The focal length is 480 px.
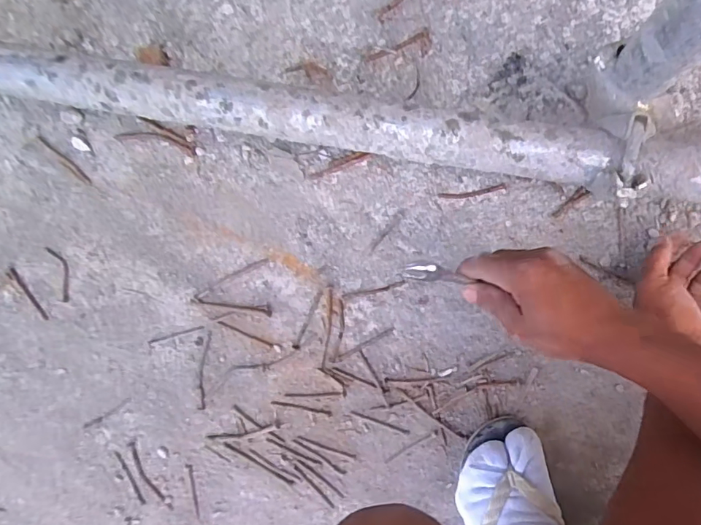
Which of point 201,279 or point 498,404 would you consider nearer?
point 498,404

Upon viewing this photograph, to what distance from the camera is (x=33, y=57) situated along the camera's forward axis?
511mm

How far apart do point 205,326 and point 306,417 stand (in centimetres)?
16.3

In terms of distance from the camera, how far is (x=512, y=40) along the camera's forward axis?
0.498 m

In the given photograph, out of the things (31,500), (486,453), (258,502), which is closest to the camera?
(486,453)

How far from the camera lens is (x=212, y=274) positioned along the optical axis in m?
0.598

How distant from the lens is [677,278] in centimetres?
43.2

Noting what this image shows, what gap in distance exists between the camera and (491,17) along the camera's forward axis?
0.504 metres

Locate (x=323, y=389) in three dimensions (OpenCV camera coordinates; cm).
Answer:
(-2.8, 15.3, 57.3)

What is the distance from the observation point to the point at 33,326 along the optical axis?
2.202ft

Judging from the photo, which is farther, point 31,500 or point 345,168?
point 31,500

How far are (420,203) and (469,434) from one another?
26.9cm

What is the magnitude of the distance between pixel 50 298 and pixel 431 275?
0.517 m

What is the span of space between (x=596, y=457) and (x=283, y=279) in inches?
16.27

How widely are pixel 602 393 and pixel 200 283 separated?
18.94 inches

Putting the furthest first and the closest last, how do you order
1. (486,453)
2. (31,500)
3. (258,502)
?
(31,500), (258,502), (486,453)

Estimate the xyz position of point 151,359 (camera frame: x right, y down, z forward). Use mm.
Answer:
(-237, 123, 629)

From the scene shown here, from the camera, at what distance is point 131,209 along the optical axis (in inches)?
24.63

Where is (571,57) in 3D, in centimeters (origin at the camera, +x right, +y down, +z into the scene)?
(23.0, -21.1, 48.0)

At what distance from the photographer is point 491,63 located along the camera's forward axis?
50.4 cm

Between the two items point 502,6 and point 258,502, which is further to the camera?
point 258,502

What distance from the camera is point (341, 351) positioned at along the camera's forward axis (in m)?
0.560

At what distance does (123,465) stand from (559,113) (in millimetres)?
670
